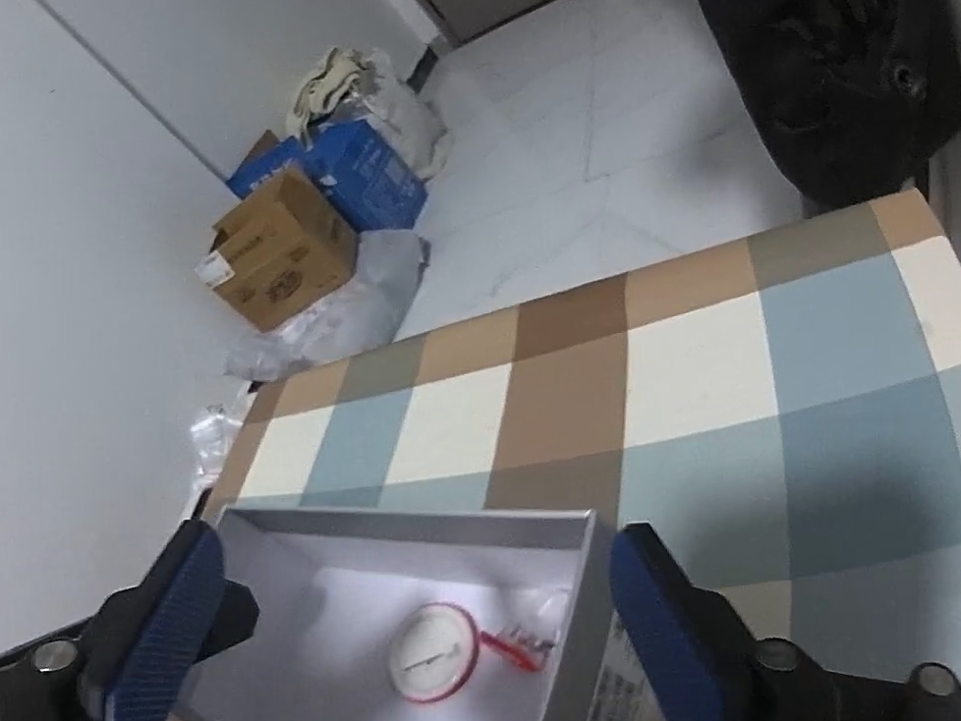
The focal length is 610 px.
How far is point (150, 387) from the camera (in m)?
1.128
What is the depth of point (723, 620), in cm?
7.7
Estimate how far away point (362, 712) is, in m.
0.218
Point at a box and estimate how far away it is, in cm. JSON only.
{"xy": [280, 249], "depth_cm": 115.4}
